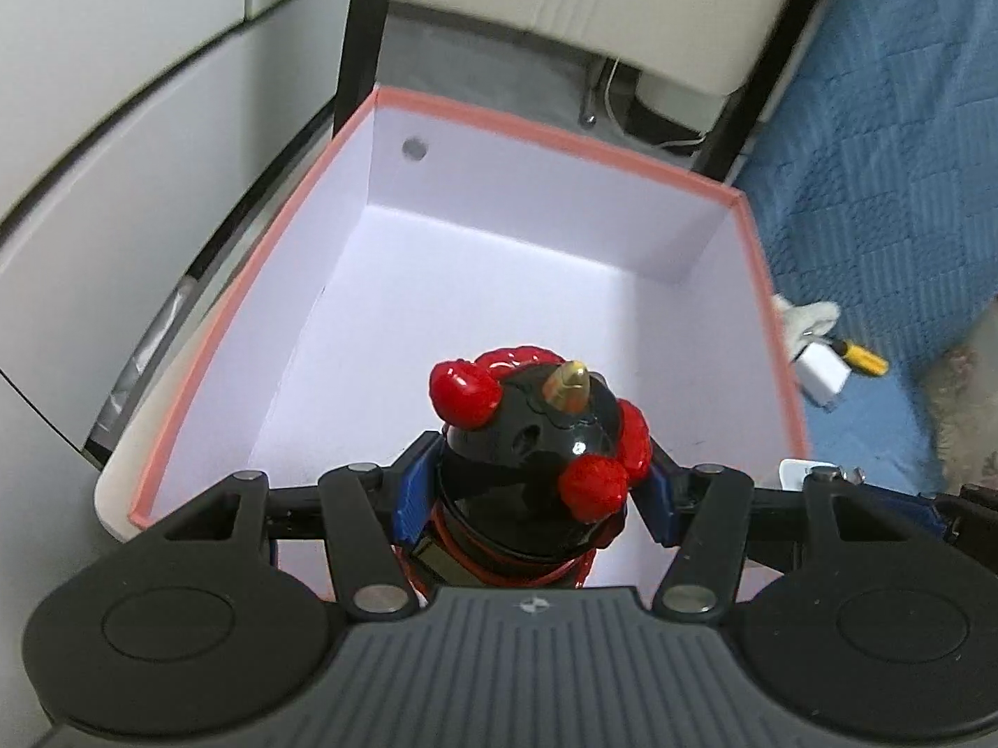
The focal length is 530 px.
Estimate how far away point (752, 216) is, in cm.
43.9
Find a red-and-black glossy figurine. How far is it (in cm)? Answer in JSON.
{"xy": [540, 462], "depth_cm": 11.3}
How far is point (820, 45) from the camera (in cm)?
32.9
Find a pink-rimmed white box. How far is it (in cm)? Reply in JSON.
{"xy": [447, 228], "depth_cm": 47.5}
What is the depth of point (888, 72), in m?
0.325
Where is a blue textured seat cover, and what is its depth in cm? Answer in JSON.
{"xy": [932, 130], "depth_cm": 35.1}
